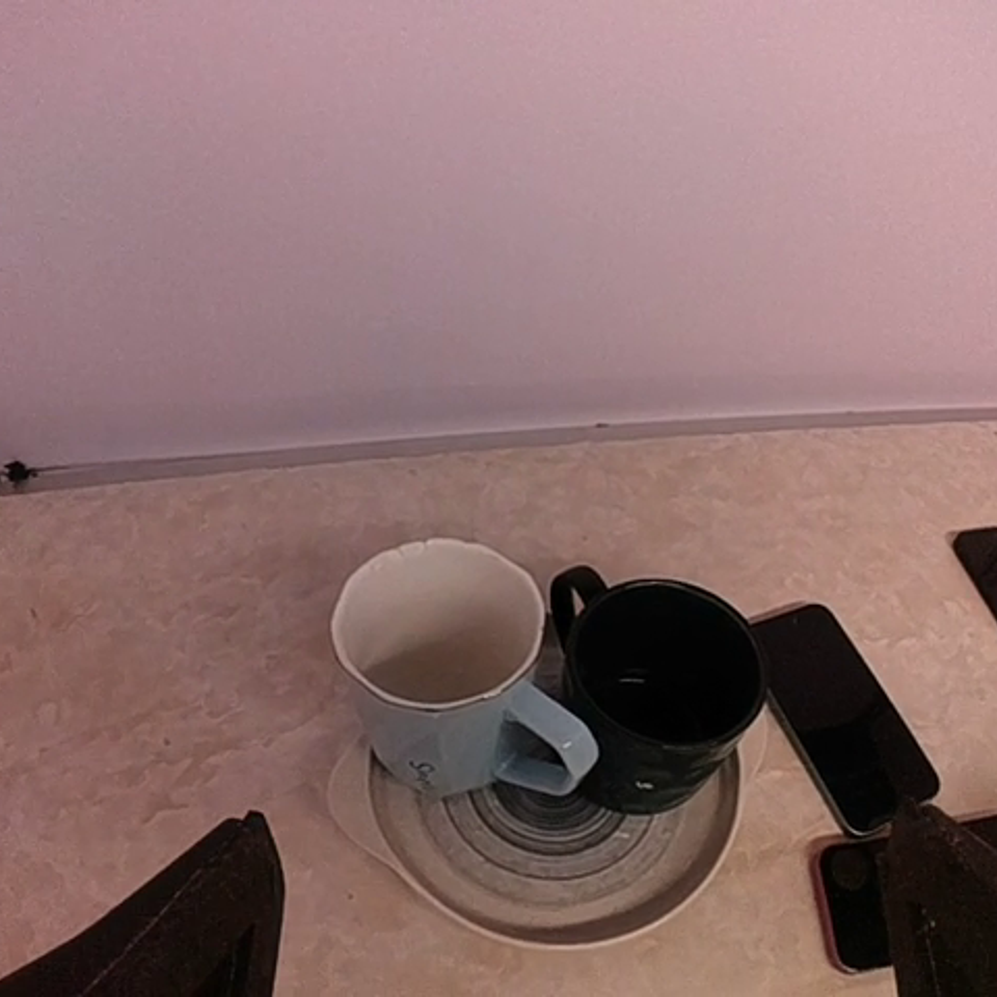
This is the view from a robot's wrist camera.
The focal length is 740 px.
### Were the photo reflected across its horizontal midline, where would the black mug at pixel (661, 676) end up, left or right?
right

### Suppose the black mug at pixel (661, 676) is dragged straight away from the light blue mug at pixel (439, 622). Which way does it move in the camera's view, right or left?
right

